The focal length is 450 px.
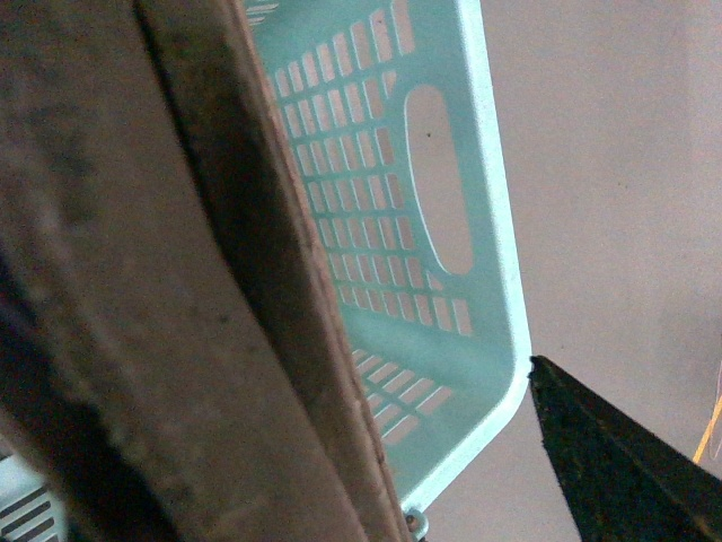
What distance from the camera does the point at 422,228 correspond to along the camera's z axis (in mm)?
272

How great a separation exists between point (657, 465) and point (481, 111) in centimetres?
18.2

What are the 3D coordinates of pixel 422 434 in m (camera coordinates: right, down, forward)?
(0.037, 0.094, 0.268)

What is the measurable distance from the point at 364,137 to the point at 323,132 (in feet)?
0.113

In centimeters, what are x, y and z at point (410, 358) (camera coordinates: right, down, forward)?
(3.5, 5.8, 31.8)

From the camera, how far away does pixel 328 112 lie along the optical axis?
0.919 ft

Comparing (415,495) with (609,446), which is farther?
(415,495)

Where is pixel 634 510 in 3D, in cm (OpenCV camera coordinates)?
(4.2, 3.6, 6.9)

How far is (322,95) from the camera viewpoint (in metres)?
0.278

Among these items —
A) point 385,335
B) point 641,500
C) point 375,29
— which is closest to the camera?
point 641,500

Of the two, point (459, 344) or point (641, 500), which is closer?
point (641, 500)

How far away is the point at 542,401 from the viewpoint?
9.1cm

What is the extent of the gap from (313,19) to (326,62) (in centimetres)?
2.3

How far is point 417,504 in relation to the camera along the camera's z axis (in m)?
0.239

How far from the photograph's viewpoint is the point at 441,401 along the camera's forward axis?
28.8 cm

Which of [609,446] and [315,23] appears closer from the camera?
[609,446]

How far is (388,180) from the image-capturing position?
0.894ft

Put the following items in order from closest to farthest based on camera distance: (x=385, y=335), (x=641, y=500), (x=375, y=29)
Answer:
(x=641, y=500) < (x=375, y=29) < (x=385, y=335)

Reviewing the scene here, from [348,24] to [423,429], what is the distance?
0.772 feet

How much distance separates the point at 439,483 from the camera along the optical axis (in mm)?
248

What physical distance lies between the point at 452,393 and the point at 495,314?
64 millimetres

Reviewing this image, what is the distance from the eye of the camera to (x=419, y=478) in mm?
242

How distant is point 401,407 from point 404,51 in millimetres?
206
